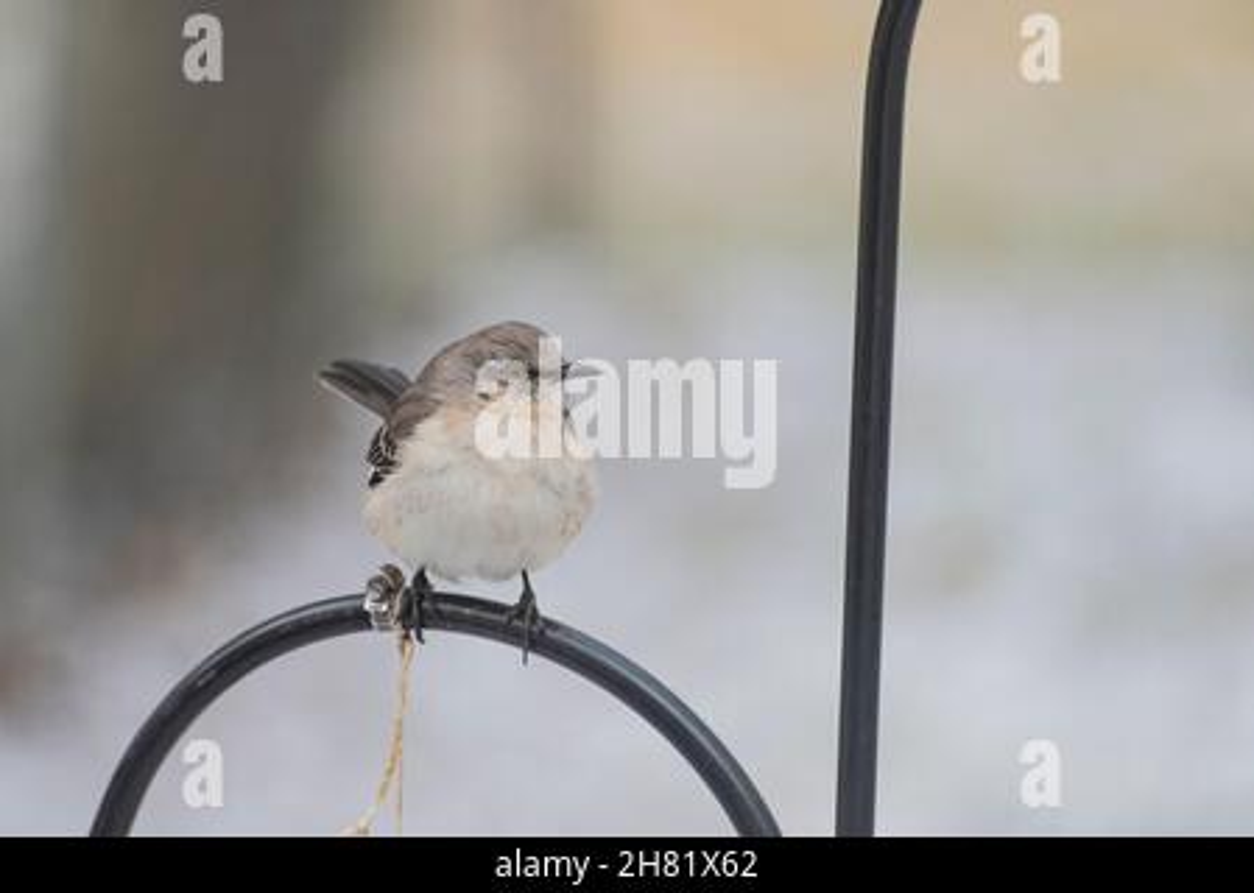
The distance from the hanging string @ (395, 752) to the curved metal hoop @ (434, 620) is 5 centimeters.
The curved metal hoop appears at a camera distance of 91 centimeters.
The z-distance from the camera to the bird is 101 centimeters.
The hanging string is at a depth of 89 centimeters.
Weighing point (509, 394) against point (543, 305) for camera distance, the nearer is point (509, 394).
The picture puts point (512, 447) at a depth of 101 centimeters.
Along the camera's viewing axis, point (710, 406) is 136 centimeters out.
